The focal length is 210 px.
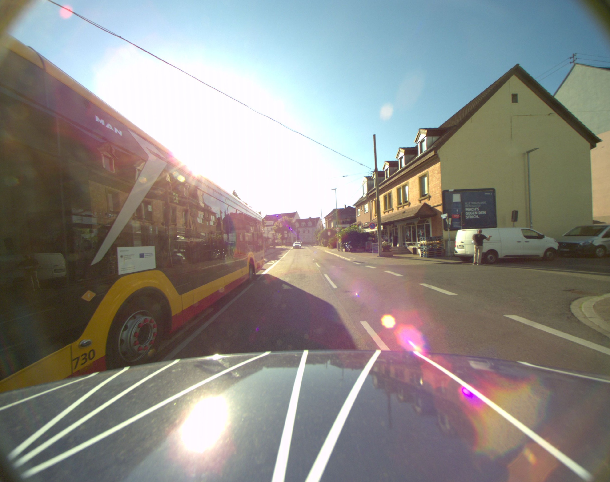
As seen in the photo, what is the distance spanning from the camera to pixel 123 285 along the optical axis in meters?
2.45

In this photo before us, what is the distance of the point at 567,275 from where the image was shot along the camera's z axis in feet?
26.5

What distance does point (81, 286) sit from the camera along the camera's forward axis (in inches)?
82.0

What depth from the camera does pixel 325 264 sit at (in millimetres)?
15574

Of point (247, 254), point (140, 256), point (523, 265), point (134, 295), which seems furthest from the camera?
point (523, 265)

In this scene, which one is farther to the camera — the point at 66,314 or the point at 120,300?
the point at 120,300

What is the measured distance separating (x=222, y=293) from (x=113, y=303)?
10.3 feet

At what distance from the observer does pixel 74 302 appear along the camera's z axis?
1.98 m

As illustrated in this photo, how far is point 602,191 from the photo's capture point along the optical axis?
19615mm

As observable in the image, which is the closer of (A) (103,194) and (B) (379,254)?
(A) (103,194)

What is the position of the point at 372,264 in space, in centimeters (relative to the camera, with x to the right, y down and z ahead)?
(462, 146, 1482)

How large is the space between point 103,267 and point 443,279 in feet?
31.9

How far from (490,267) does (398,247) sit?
967cm

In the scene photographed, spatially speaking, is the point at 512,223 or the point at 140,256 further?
the point at 512,223

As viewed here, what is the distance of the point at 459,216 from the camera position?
15.0m

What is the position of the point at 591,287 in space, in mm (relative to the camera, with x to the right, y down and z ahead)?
(8949, 1367, 6724)

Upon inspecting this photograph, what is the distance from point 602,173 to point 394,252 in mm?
20183

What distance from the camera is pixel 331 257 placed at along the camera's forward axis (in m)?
22.6

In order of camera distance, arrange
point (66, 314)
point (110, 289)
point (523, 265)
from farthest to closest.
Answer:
point (523, 265), point (110, 289), point (66, 314)

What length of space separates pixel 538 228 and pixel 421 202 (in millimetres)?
7923

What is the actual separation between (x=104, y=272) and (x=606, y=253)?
2084 cm

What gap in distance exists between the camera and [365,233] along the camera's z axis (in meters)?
28.7

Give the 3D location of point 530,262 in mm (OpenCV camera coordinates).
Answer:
(12821, 1068, 12264)
